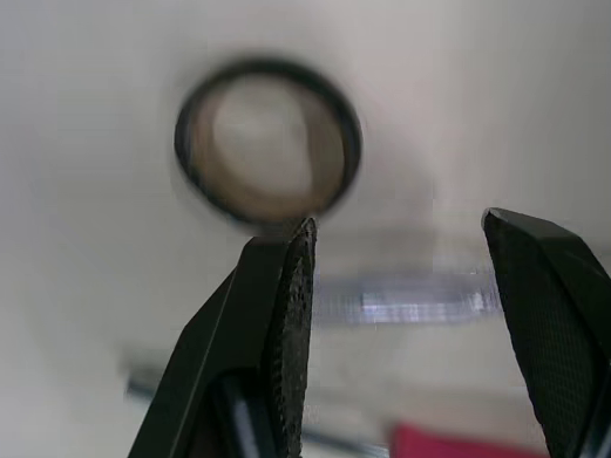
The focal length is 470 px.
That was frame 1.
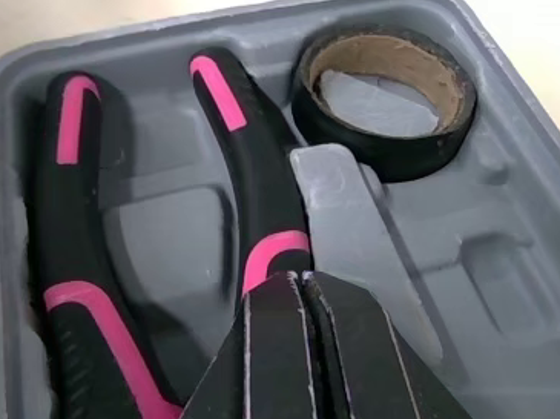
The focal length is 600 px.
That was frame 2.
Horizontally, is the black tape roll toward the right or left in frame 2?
right
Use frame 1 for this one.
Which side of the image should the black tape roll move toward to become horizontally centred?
right
